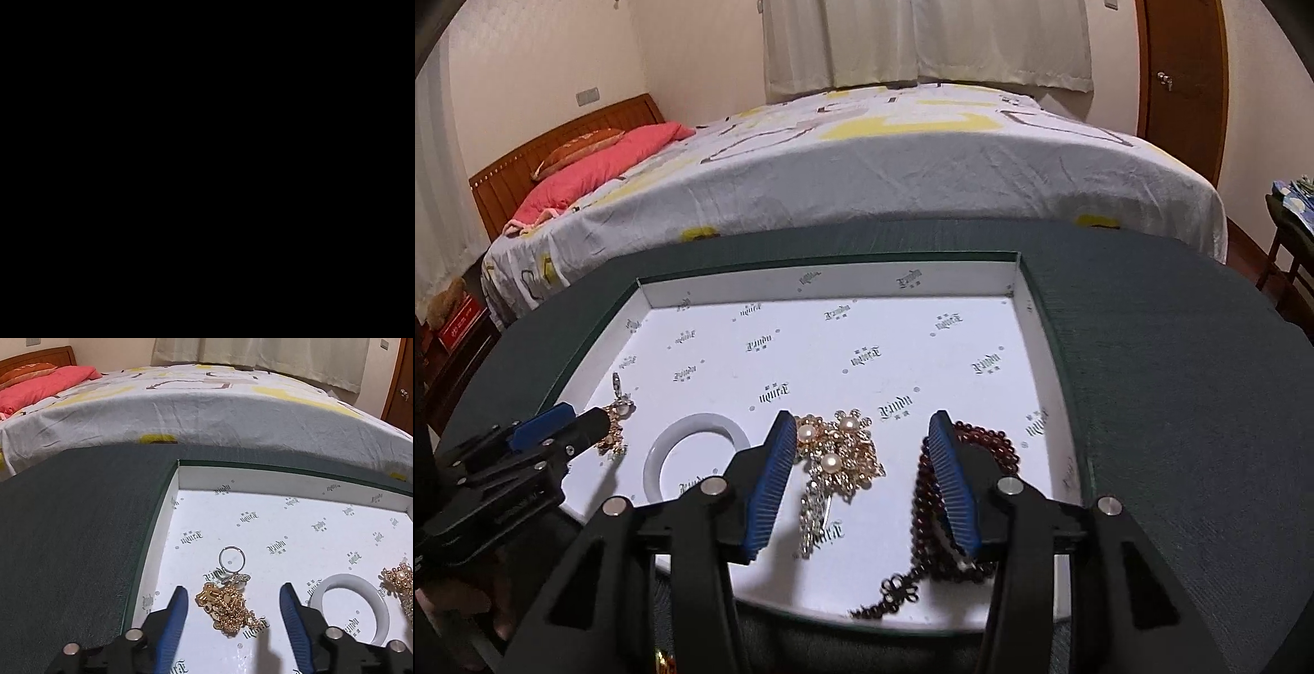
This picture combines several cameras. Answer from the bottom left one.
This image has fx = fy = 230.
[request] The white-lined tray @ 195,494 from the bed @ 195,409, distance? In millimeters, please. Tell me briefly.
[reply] Around 245mm.
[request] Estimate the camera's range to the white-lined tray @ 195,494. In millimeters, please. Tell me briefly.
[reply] 236mm.
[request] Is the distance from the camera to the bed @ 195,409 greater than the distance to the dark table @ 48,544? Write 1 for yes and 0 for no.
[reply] 1
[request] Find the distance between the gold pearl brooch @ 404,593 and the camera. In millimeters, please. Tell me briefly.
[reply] Around 125mm.
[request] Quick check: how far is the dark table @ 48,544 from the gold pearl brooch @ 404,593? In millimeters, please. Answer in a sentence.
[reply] It comes to 336mm.
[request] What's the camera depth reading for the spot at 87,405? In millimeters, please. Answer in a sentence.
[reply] The spot at 87,405 sits about 417mm away.
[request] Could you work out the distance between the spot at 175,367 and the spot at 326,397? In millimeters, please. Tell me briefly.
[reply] Close to 1036mm.
